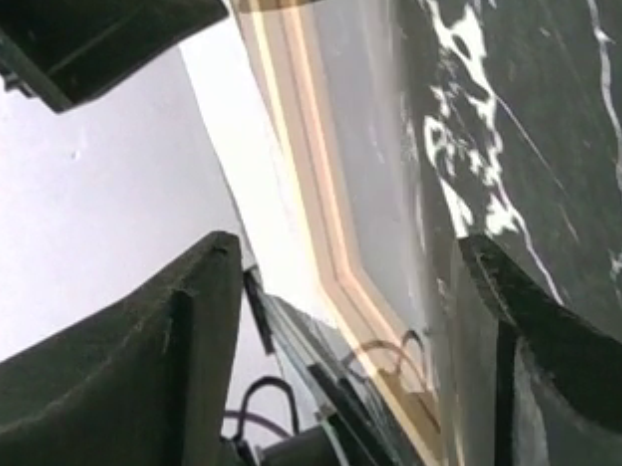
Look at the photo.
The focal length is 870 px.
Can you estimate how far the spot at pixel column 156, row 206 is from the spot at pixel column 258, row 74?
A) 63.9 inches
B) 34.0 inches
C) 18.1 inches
C) 18.1 inches
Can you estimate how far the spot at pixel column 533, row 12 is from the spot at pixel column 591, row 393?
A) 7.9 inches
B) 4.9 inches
B) 4.9 inches
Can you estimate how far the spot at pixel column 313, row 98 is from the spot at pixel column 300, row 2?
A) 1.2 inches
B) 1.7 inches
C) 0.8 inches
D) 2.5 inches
B) 1.7 inches
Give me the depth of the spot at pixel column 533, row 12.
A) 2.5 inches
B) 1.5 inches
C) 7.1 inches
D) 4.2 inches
C) 7.1 inches
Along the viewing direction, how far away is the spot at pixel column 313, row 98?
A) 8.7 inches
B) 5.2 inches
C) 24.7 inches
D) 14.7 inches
D) 14.7 inches
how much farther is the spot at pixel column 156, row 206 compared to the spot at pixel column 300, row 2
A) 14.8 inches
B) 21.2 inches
B) 21.2 inches
